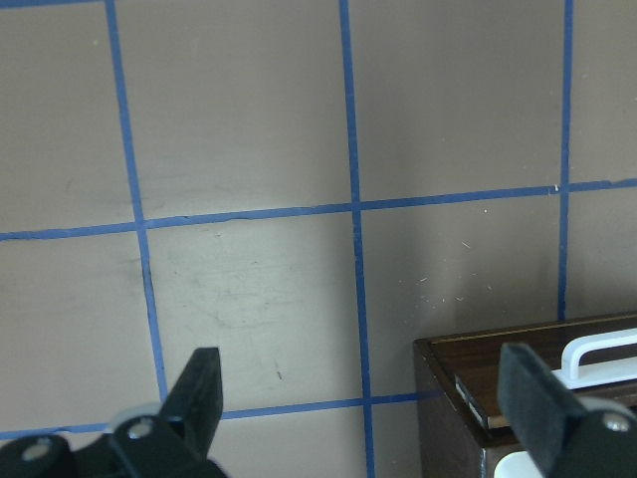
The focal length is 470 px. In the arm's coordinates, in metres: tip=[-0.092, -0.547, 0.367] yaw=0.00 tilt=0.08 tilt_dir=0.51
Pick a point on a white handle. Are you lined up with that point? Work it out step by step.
White handle: at (573, 375)
Where the gripper would land: (320, 218)
Gap right in the picture ~ 0.208 m
Gap up in the picture ~ -0.121 m
Picture right, in the arm's axes = (cos(yaw), sin(yaw)) = (cos(0.00), sin(0.00)) = (1.000, 0.000)
Picture up, in the arm's axes = (-sin(yaw), cos(yaw)) = (0.000, 1.000)
Move = gap right * picture right + gap up * picture up = 0.208 * (1.000, 0.000) + (-0.121) * (0.000, 1.000) = (0.208, -0.121) m
New position = tip + move = (-0.092, -0.547) + (0.208, -0.121) = (0.116, -0.668) m
Length of the move = sqrt(0.208**2 + (-0.121)**2) = 0.241 m
Lined up (within 0.02 m)? 0.241 >= 0.02, so no
